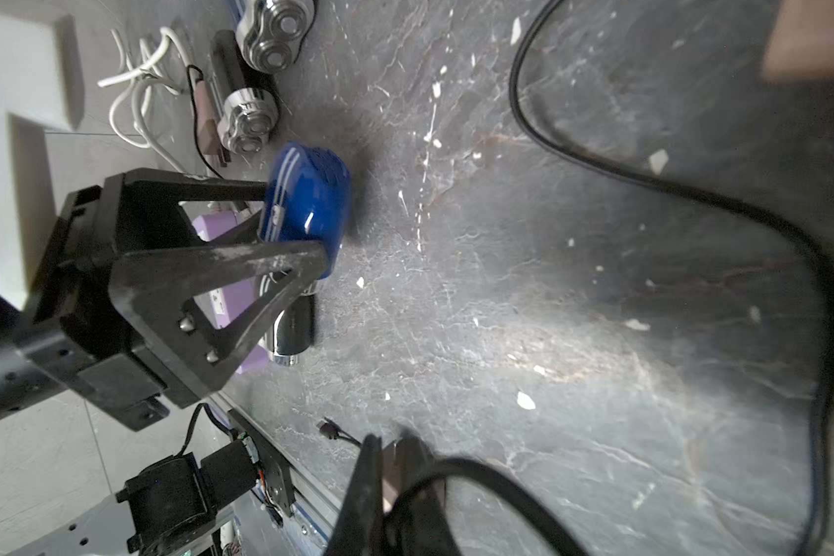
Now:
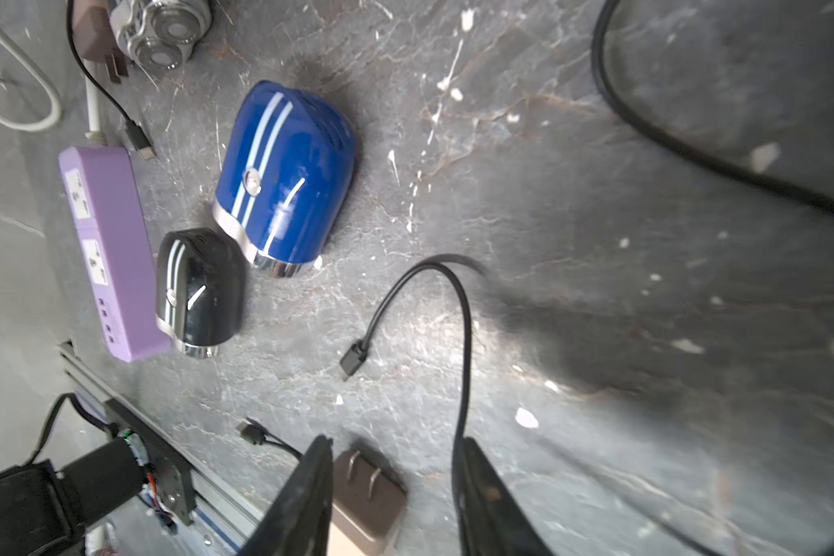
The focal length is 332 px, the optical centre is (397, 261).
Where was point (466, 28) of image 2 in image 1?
[436, 95]
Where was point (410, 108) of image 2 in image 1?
[408, 158]
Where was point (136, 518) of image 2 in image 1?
[254, 515]
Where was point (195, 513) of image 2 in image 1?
[294, 506]
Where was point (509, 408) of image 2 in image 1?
[511, 393]
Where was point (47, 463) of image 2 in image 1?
[190, 455]
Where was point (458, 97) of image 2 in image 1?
[438, 145]
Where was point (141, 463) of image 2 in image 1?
[254, 461]
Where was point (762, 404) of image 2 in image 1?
[706, 372]
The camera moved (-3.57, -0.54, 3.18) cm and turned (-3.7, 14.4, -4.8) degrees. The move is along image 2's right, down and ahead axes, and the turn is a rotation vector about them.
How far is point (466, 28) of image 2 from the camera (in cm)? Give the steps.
In image 1: (436, 95)
Lens distortion: small, but non-square pixels can throw off triangulation
Estimated depth ≈ 11.0 cm
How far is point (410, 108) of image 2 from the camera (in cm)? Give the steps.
In image 1: (408, 158)
Lens distortion: small, but non-square pixels can throw off triangulation
Estimated depth ≈ 12.6 cm
